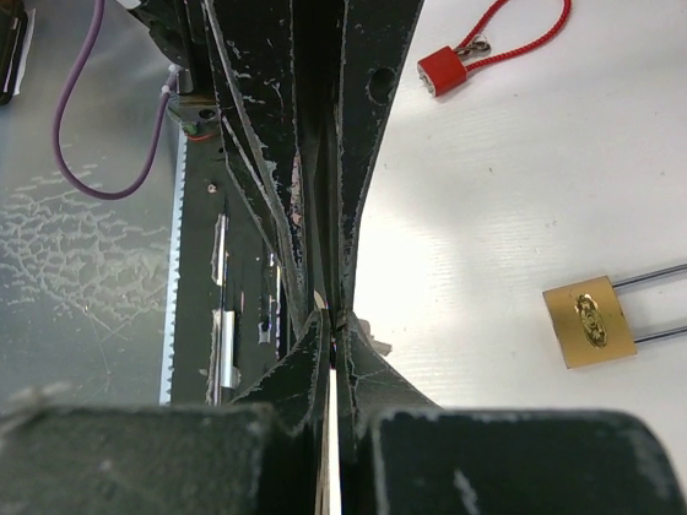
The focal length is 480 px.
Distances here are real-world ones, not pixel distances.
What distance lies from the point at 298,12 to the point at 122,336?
0.453 metres

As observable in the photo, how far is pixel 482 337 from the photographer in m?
0.366

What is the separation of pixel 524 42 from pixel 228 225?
0.315 m

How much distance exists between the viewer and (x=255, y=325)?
437 mm

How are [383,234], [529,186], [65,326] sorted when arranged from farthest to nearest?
1. [65,326]
2. [383,234]
3. [529,186]

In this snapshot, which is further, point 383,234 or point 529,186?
point 383,234

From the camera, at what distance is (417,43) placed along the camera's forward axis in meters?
0.450

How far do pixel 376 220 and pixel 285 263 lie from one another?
28.2 centimetres

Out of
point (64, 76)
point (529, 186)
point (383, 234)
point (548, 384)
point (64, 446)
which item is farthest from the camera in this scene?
point (64, 76)

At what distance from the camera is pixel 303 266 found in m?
0.142

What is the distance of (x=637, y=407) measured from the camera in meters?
0.319

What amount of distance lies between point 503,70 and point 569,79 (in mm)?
54

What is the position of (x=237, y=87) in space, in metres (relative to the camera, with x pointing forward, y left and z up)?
(0.119, 0.026, 0.042)

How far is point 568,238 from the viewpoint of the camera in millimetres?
361

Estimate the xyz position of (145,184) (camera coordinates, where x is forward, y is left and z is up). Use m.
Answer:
(0.527, 0.219, 0.081)

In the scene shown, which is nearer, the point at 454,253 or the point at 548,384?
the point at 548,384

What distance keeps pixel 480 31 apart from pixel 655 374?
1.032 feet

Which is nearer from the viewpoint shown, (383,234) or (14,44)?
(383,234)

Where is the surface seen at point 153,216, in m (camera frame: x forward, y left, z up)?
(0.511, 0.203, 0.044)

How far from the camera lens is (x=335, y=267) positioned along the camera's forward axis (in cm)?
14.5

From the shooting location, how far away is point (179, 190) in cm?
50.5

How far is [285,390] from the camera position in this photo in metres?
0.085

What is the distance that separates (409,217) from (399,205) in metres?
0.015
